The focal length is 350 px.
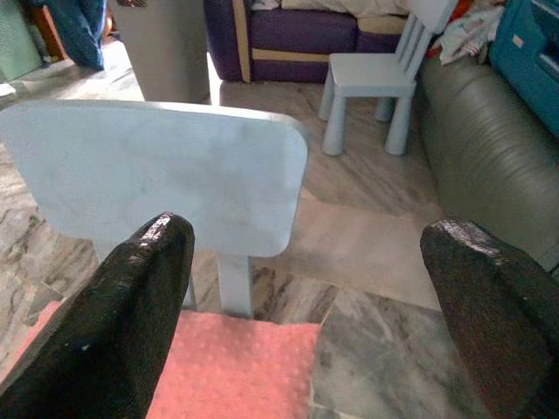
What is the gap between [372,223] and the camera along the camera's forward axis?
1089 mm

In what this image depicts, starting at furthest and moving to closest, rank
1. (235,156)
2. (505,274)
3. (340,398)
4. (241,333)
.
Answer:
(340,398) → (241,333) → (235,156) → (505,274)

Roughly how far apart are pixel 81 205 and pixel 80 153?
0.256 feet

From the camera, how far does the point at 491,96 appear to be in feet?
2.690

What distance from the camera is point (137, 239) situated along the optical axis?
7.9 cm

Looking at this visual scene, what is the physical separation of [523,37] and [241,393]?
90.4cm

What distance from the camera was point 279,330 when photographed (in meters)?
0.495

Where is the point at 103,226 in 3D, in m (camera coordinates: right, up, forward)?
(-0.234, -0.023, 0.466)

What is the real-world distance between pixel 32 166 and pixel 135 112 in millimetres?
167

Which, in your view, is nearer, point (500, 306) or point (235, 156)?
point (500, 306)

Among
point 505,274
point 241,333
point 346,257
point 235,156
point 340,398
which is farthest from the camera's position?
point 346,257

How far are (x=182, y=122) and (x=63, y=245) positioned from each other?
2.949ft

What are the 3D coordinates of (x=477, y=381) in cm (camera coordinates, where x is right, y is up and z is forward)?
(4.4, -3.9, 7.9)

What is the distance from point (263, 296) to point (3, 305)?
0.682m

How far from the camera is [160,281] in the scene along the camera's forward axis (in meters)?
0.076

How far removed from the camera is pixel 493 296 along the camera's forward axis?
0.230ft

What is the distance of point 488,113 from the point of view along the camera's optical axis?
79.8 cm

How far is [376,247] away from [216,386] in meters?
0.708

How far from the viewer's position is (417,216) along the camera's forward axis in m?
1.105

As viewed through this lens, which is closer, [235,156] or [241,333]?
[235,156]

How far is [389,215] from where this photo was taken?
3.638 feet

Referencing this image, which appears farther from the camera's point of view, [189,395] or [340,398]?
[340,398]

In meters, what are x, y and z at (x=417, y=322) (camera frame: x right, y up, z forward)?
(0.342, -0.283, 0.881)
